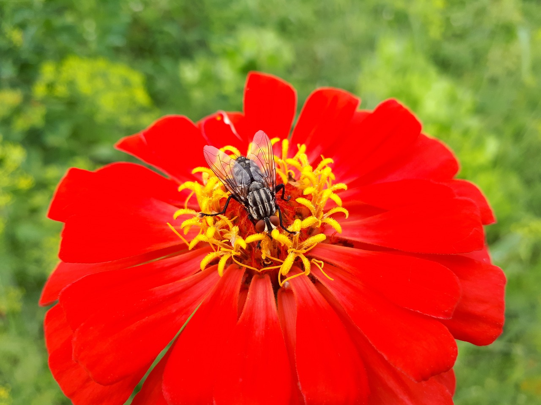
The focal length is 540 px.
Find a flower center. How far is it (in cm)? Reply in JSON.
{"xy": [242, 230], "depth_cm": 6.2}
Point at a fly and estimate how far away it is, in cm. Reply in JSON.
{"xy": [250, 182], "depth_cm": 6.3}
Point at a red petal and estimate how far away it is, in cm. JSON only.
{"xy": [131, 315], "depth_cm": 5.3}
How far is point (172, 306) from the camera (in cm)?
5.6
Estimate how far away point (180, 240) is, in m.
0.062
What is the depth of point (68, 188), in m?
0.060
